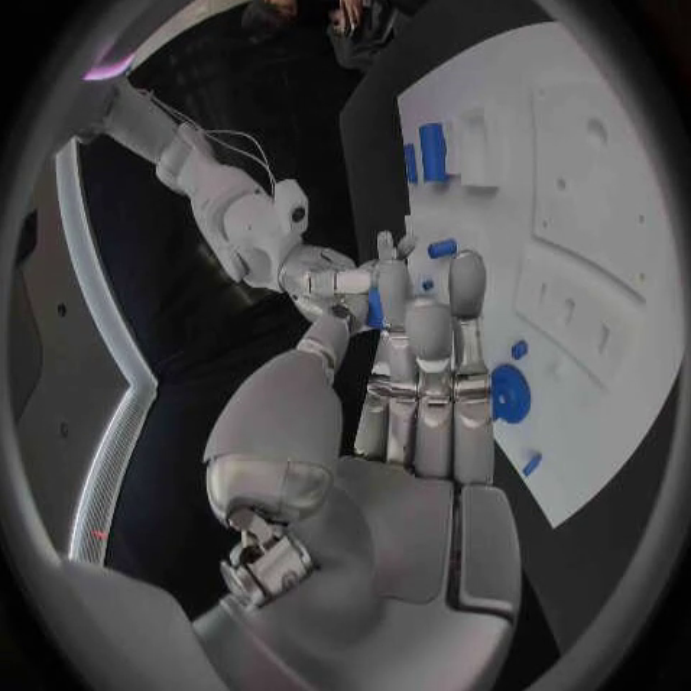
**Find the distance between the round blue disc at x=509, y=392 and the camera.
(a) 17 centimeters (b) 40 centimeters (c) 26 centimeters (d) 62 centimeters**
(a)

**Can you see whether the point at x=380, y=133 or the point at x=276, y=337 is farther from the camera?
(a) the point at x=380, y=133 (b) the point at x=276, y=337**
(b)

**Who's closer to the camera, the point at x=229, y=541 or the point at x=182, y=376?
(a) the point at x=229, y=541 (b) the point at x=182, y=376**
(a)

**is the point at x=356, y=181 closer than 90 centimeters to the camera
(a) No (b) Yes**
(b)

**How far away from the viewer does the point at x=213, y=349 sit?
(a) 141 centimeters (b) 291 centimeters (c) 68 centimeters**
(a)

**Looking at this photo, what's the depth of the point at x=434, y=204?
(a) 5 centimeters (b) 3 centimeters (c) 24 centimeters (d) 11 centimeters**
(c)

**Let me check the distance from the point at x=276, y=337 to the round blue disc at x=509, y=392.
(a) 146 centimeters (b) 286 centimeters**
(a)

